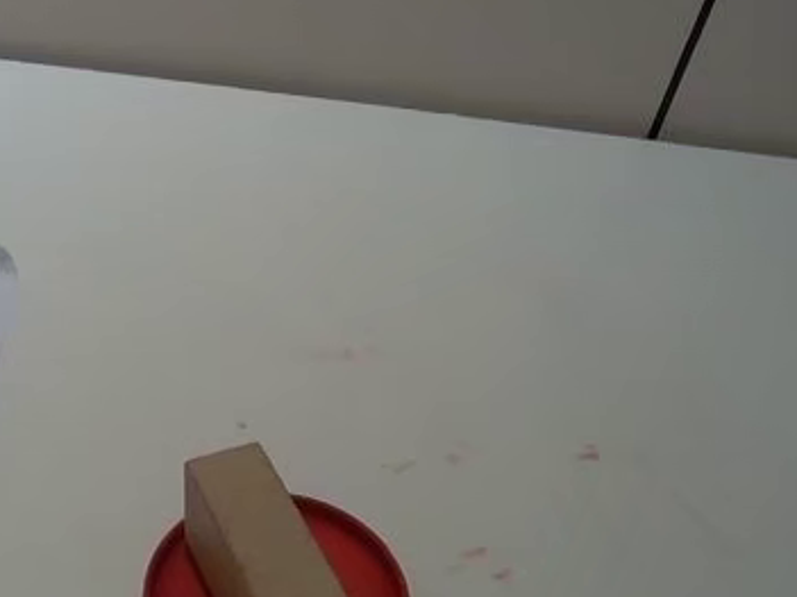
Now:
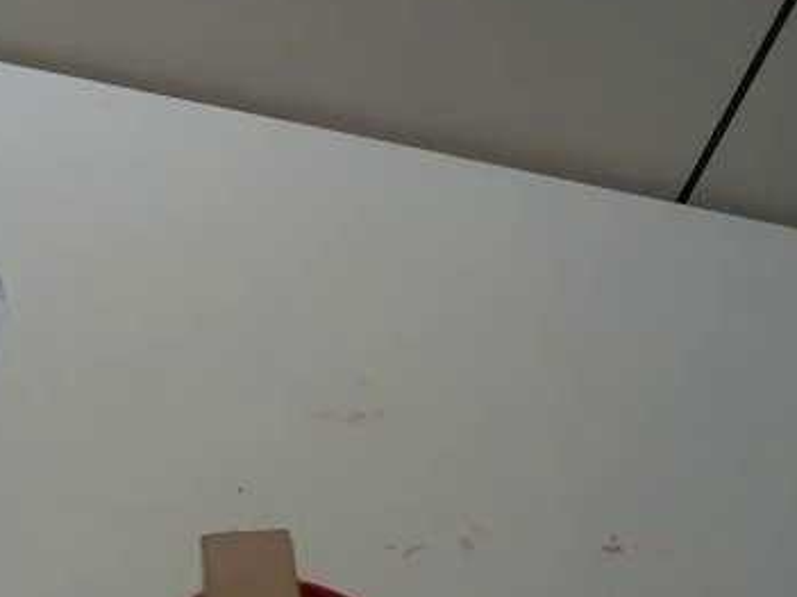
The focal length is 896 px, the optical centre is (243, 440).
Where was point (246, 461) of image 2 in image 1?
[246, 400]
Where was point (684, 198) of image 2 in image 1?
[654, 134]
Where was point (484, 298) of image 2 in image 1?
[460, 241]
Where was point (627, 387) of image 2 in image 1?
[598, 311]
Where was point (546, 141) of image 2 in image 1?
[513, 94]
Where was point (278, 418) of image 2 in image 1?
[273, 361]
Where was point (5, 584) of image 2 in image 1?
[37, 519]
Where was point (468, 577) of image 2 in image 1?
[456, 487]
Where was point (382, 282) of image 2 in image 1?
[363, 234]
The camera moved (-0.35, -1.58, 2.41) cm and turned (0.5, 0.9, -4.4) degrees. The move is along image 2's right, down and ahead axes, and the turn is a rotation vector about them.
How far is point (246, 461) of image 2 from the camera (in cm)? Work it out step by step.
Same point in image 1: (246, 400)
Lens distortion: small
Without the rotation = (246, 400) rotated by (-0.5, -0.9, 4.4) degrees = (235, 408)
Shift in y = 408 − 461 = -53 px
Pixels from centre = 408 − 440 = -32 px
Depth = (focal length × move down − pixels from centre × move ahead) / shift = (896 × (-1.58) − (-32) × 2.41) / (-53) = (-1415.68 − (-77.12)) / (-53) = -1338.56 / (-53) = 25.3 cm
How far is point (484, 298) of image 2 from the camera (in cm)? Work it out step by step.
Same point in image 1: (460, 241)
Lens distortion: small
Without the rotation = (460, 241) rotated by (-0.5, -0.9, 4.4) degrees = (459, 267)
Shift in y = 267 − 298 = -31 px
Pixels from centre = 267 − 440 = -173 px
Depth = (focal length × move down − pixels from centre × move ahead) / shift = (896 × (-1.58) − (-173) × 2.41) / (-31) = (-1415.68 − (-416.93)) / (-31) = -998.75 / (-31) = 32.2 cm
